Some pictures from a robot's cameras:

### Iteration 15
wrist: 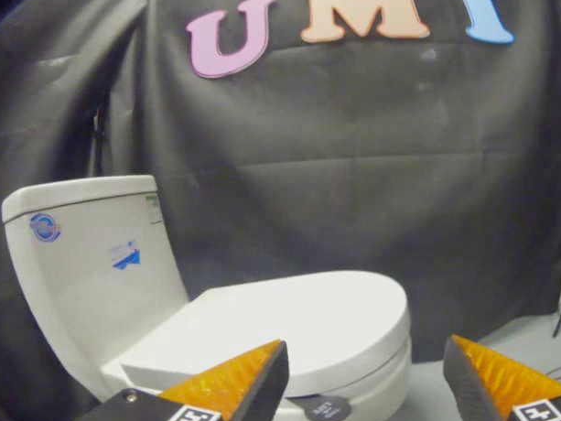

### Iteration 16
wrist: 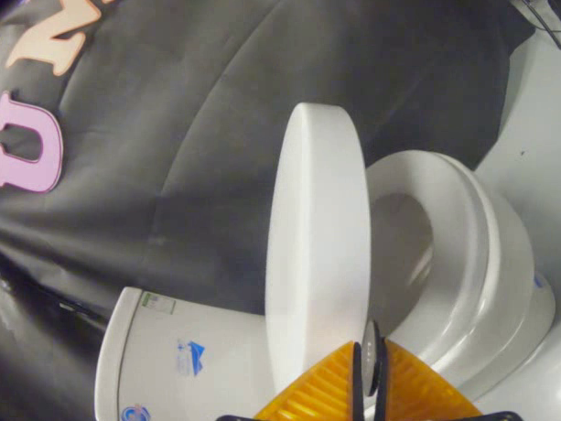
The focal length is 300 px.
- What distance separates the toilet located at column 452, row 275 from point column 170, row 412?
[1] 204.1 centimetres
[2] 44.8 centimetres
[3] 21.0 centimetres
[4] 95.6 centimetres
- [2] 44.8 centimetres
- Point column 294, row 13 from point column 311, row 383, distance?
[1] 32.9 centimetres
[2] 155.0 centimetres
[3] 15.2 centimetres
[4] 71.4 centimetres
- [4] 71.4 centimetres
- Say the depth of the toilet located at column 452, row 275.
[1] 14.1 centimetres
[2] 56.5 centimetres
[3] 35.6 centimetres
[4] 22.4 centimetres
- [4] 22.4 centimetres
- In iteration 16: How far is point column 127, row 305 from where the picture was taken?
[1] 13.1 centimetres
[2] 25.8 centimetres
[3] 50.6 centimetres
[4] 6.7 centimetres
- [3] 50.6 centimetres
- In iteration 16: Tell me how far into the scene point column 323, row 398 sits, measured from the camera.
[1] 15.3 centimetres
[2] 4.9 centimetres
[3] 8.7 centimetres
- [3] 8.7 centimetres
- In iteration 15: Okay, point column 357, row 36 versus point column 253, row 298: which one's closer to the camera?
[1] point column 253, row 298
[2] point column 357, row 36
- [1] point column 253, row 298
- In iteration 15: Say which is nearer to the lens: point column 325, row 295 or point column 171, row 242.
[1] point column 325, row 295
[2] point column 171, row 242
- [1] point column 325, row 295
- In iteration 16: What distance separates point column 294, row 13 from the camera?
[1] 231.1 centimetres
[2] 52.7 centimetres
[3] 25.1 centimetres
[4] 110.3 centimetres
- [2] 52.7 centimetres
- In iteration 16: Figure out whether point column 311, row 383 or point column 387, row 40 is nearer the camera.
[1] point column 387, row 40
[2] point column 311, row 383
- [2] point column 311, row 383
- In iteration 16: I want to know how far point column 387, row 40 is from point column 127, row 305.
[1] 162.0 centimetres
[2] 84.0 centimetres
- [2] 84.0 centimetres
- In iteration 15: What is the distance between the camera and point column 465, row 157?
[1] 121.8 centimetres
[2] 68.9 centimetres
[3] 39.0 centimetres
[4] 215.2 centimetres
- [2] 68.9 centimetres
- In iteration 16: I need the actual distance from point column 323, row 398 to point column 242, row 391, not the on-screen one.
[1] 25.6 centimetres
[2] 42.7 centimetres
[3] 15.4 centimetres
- [2] 42.7 centimetres
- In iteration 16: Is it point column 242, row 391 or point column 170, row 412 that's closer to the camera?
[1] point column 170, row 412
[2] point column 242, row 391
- [1] point column 170, row 412
